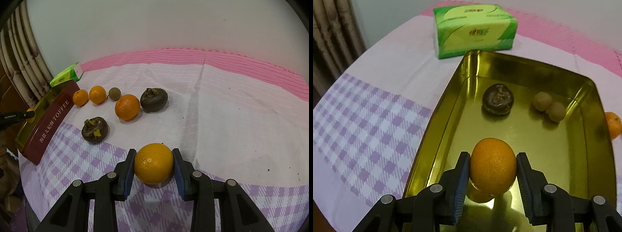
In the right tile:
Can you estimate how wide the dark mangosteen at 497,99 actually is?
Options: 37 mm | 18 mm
37 mm

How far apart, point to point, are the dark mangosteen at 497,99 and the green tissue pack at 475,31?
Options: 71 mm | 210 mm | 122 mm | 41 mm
122 mm

